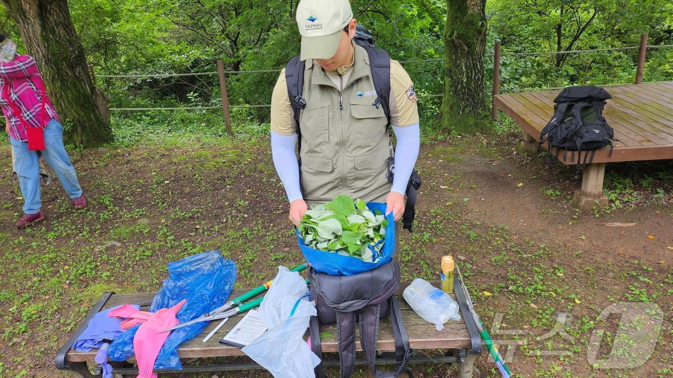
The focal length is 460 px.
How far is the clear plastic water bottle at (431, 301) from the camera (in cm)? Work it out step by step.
Edge pixels: (411, 282), (460, 320)
Physical size ≈ 31.1 cm
Size in the image = √((460 − 411)² + (320 − 282)²) = 62 px
Distance = focal length × physical size / size in the image = 460 × 31.1 / 62 = 230.7 cm
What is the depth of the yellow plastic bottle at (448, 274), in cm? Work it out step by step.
Edge pixels: (448, 255), (447, 293)
Physical size ≈ 20.9 cm
Size in the image = √((448 − 447)² + (293 − 255)²) = 38 px
Distance = focal length × physical size / size in the image = 460 × 20.9 / 38 = 253.0 cm
